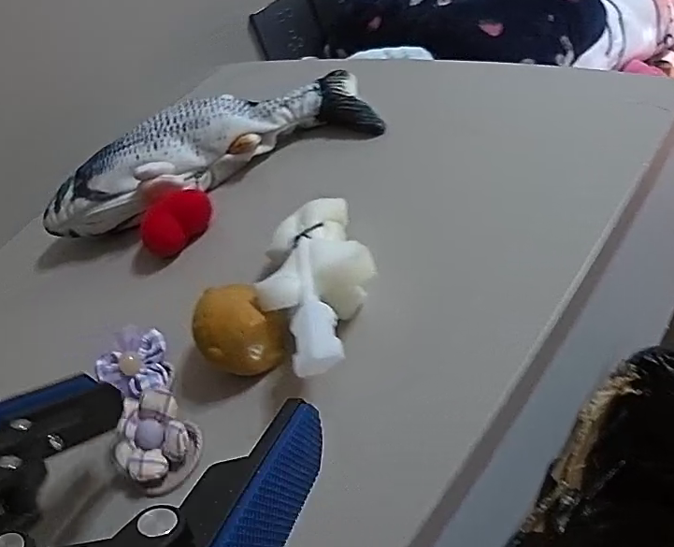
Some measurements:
Is the spot at (60, 122) or the spot at (340, 237) the nearer one?
the spot at (340, 237)
Judge whether the spot at (416, 93) lies more than 90 cm away from the camera.
no
distance the spot at (635, 48) and the spot at (340, 237)
Round it.
61 cm
